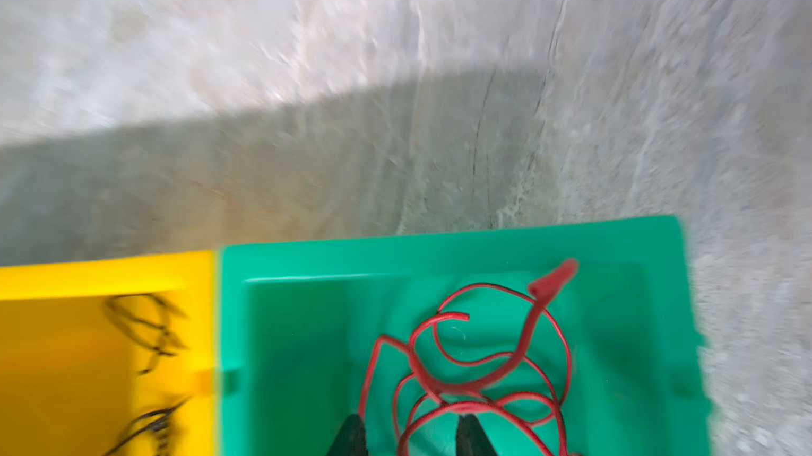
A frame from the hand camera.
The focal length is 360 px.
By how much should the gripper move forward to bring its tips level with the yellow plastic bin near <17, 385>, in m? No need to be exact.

Estimated 0.04 metres.

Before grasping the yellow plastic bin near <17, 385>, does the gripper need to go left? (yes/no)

yes

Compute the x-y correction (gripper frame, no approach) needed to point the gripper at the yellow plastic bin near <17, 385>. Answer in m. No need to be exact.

Go 0.16 metres left and 0.03 metres down.

